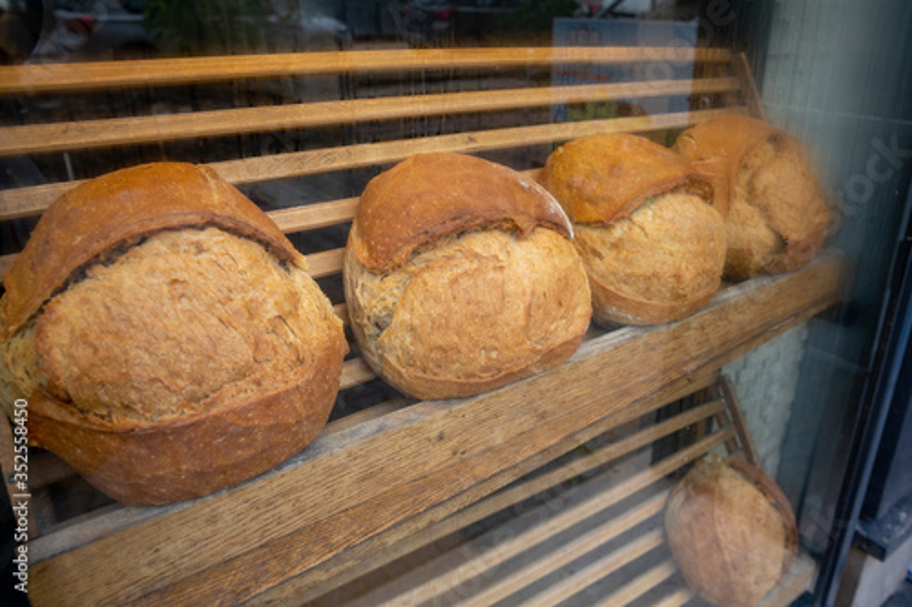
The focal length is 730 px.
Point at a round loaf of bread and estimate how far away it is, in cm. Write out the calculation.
Location: (462, 277)
Edges: (367, 186), (555, 365)
Size in the image = sqrt((555 - 367)^2 + (365 - 186)^2) = 260 px
Real size ≈ 27.3 cm
Distance = focal length * real size / size in the image = 730 * 27.3 / 260 = 76.7 cm
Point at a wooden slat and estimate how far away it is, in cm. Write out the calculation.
Location: (413, 460)
Edges: (30, 596), (834, 285)
Size in the image = sqrt((834 - 30)^2 + (596 - 285)^2) = 862 px
Real size ≈ 85.9 cm
Distance = focal length * real size / size in the image = 730 * 85.9 / 862 = 72.7 cm
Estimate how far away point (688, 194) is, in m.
0.952
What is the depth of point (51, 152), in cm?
61.4
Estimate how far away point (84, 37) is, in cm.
57.7
